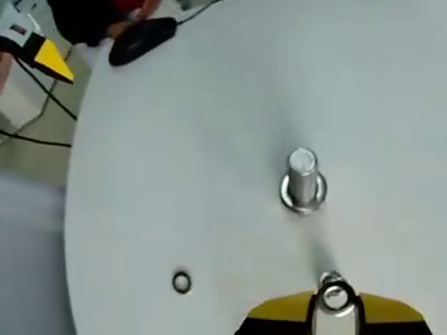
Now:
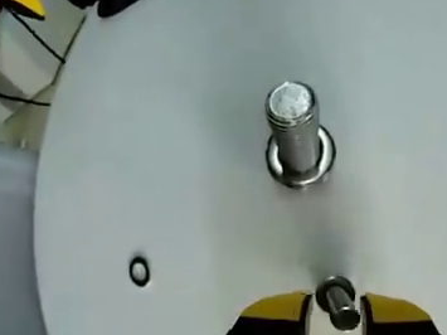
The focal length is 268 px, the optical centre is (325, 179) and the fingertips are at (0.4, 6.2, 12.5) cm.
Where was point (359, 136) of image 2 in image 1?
[345, 165]
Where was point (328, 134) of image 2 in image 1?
[322, 174]
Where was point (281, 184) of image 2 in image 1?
[290, 210]
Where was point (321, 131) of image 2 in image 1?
[317, 172]
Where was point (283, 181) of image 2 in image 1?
[292, 208]
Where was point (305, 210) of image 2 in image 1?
[309, 230]
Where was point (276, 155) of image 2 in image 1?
[286, 189]
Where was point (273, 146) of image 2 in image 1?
[285, 185]
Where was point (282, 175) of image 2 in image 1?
[291, 204]
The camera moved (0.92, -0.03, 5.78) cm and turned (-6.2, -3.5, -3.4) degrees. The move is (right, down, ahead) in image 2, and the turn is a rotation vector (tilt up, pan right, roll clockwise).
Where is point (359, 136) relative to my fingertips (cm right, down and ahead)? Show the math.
Same point in image 1: (345, 165)
Lens distortion: too large to triangulate
Estimated depth ≈ 15.7 cm
Right of the camera = (x − centre x) × depth ÷ focal length = (359 − 325) × 15.7 ÷ 268 = 2.0 cm
Down from the camera = (y − centre y) × depth ÷ focal length = (136 − 179) × 15.7 ÷ 268 = -2.5 cm
From the fingertips = (right, down, depth) − fingertips = (2.0, -2.5, 15.7) − (0.4, 6.2, 12.5) = (1.6, -8.7, 3.2) cm
Between the fingers? no
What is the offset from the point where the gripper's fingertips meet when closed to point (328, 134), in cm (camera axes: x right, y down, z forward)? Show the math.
Same point in image 1: (322, 174)
Lens distortion: small
Without the rotation = (322, 174) rotated by (6.2, 3.5, 3.4) degrees = (340, 145)
Shift in x = 340 − 328 = 12 px
Pixels from centre = 340 − 325 = 15 px
Depth = (focal length × move right − pixels from centre × move ahead) ÷ shift = (268 × 0.92 − 15 × 5.78) ÷ 12 = (246.56 − 86.7) ÷ 12 = 159.86 ÷ 12 = 13.3 cm
Right of the camera = (x − centre x) × depth ÷ focal length = (328 − 325) × 13.3 ÷ 268 = 0.1 cm
Down from the camera = (y − centre y) × depth ÷ focal length = (134 − 179) × 13.3 ÷ 268 = -2.2 cm
From the fingertips = (right, down, depth) − fingertips = (0.1, -2.2, 13.3) − (0.4, 6.2, 12.5) = (-0.3, -8.4, 0.8) cm
Between the fingers? no
